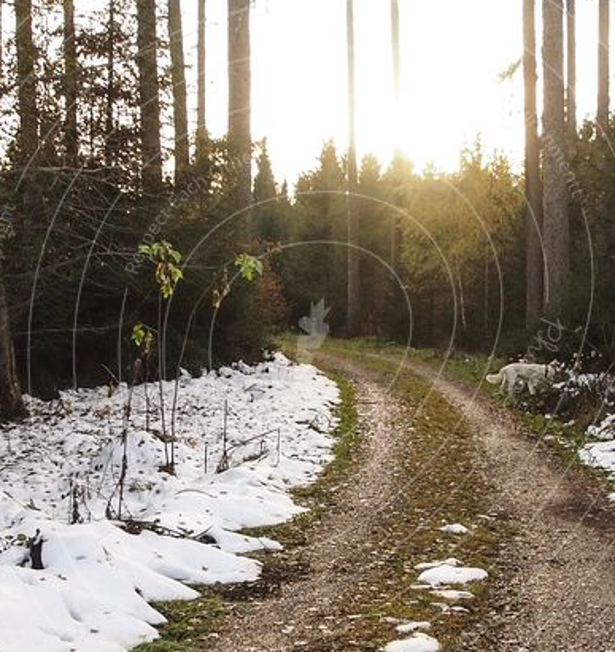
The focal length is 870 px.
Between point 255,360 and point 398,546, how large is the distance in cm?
1219

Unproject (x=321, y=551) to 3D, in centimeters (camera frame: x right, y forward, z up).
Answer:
(12, 748, -196)

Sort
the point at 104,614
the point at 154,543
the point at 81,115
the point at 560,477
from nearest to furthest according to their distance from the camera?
the point at 104,614, the point at 154,543, the point at 560,477, the point at 81,115

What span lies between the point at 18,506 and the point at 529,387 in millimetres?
10501

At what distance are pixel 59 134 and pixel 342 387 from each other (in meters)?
7.81

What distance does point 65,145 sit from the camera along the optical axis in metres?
13.4

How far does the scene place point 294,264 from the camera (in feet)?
124

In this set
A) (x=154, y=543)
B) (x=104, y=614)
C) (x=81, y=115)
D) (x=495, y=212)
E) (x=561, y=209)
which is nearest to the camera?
(x=104, y=614)

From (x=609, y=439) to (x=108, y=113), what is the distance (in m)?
9.14

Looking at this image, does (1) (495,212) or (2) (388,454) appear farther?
(1) (495,212)

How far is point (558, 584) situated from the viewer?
21.6ft

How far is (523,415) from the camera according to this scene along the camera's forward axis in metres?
15.0

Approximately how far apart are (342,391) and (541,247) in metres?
7.32

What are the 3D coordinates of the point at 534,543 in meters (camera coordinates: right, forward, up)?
(2.03, 7.68, -1.94)

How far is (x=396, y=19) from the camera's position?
31.3m

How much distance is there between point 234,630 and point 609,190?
14877mm

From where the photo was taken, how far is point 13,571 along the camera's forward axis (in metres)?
5.78

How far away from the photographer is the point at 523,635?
558cm

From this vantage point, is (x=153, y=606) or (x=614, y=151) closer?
(x=153, y=606)

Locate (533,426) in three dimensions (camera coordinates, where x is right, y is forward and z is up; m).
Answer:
(3.62, 13.92, -1.63)

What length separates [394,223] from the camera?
35.5 metres

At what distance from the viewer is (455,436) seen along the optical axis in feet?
41.9

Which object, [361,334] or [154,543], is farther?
[361,334]
